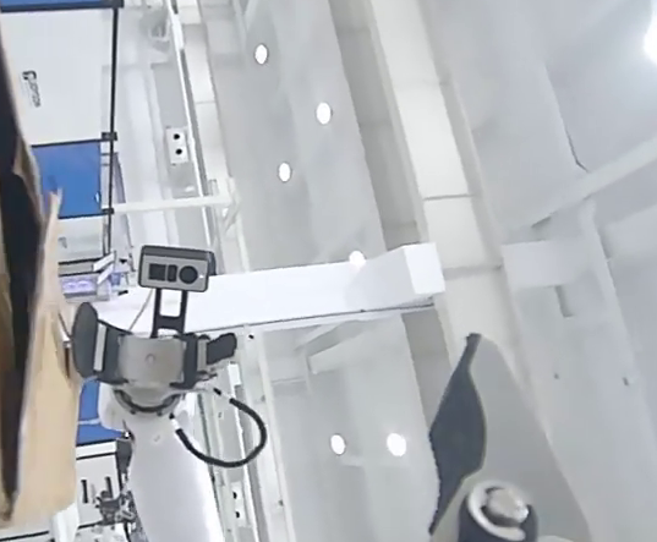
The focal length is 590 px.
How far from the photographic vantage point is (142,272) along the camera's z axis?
51.5 centimetres

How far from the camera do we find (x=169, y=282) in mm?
524

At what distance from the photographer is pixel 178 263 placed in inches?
20.71

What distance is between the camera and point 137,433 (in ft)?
1.763

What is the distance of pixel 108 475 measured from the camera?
2.994 metres

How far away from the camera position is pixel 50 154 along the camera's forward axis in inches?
158.07

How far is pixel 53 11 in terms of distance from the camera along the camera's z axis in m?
2.869
